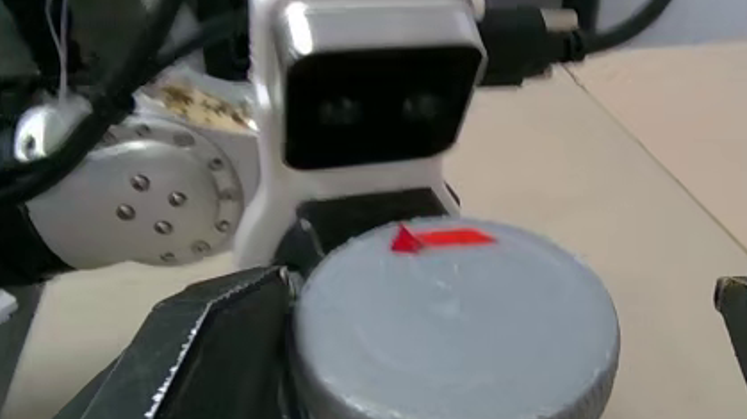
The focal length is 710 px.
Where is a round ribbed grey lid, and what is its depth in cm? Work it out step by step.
Location: (462, 362)
Edge pixels: (298, 349), (617, 349)
Apparent size = 617 - 298 = 319 px
Actual size ≈ 4.2 cm
Depth = focal length * actual size / apparent size = 710 * 4.2 / 319 = 9.3 cm
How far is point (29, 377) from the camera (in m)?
0.33
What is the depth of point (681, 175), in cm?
50.3
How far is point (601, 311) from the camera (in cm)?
10.0
